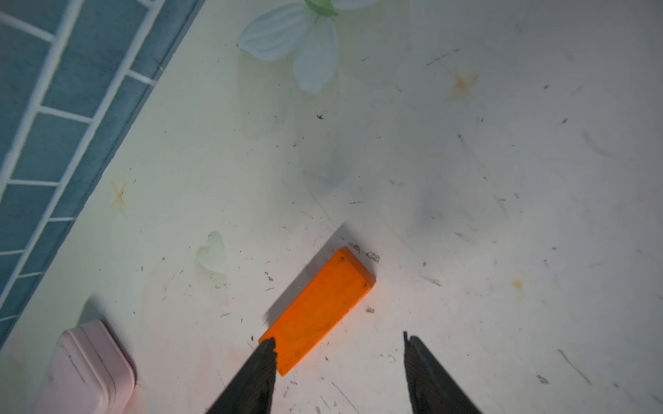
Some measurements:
How far is the orange block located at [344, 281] from the end effector fingertips?
45 mm
